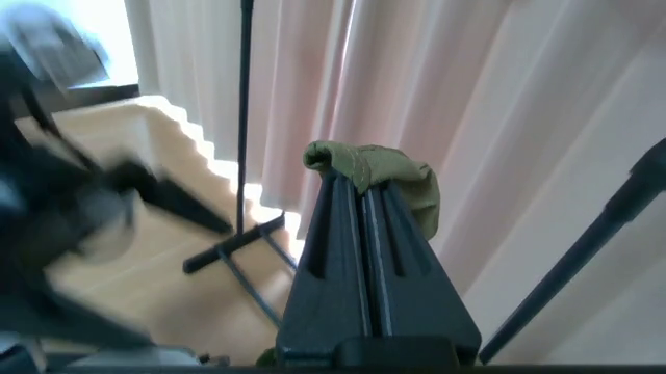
### Depth check: which is nearer the camera, the spot at (x=168, y=158) or the spot at (x=458, y=211)? Use a full sentence.
Looking at the spot at (x=168, y=158) and the spot at (x=458, y=211), what sits nearer the lens is the spot at (x=458, y=211).

### Work out how far the spot at (x=126, y=315) is from the camera's viewpoint. Use a full sentence.
Along the camera's viewing axis, the spot at (x=126, y=315) is 0.90 m out.

### Could you tell me how far apart the spot at (x=643, y=271) and the spot at (x=183, y=83) really are? Use a full sentence.
The spot at (x=183, y=83) lies at a distance from the spot at (x=643, y=271) of about 1.34 m.

### Which of the spot at (x=297, y=192) and the spot at (x=183, y=83) is at the front, depth-wise? Use a full sentence.
The spot at (x=297, y=192) and the spot at (x=183, y=83) differ in depth, and the closer of them is the spot at (x=297, y=192).

### Does the gap between the lens and the spot at (x=643, y=271) exceed 1 m?
nope

### Under 0.3 m from the camera, the spot at (x=532, y=209)?
nope

